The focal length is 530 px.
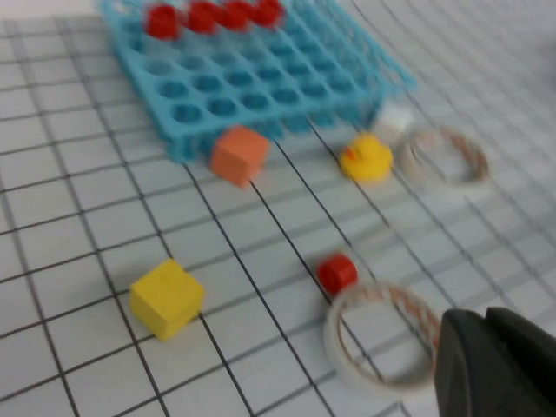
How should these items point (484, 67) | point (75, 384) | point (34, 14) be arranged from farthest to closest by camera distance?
point (484, 67), point (34, 14), point (75, 384)

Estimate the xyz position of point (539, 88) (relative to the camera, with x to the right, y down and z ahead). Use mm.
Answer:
(346, -167, 715)

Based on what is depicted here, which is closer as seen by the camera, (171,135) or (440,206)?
(171,135)

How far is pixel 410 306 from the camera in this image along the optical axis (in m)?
0.412

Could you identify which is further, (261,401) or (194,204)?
(194,204)

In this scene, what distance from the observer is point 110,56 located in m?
0.551

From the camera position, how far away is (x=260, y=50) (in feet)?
1.668

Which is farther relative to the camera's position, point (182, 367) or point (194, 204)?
point (194, 204)

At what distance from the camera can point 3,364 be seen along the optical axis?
0.331 meters

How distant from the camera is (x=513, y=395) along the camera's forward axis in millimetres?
79

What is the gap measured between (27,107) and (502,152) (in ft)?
1.605

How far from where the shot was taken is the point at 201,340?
367 mm

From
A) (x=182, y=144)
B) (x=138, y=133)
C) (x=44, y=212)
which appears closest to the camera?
(x=44, y=212)

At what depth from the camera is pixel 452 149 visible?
0.563 m

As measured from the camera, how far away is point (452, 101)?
2.115 ft

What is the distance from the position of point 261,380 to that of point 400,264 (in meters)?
0.163

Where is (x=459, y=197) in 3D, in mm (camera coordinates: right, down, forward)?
(173, -15, 516)

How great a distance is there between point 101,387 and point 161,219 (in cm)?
14.1

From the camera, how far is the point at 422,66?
2.251 ft

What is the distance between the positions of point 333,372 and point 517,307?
18.1 centimetres

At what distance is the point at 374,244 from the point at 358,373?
0.433 ft

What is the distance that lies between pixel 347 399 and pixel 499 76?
531 mm

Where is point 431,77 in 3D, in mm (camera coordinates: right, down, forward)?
(190, -171, 671)
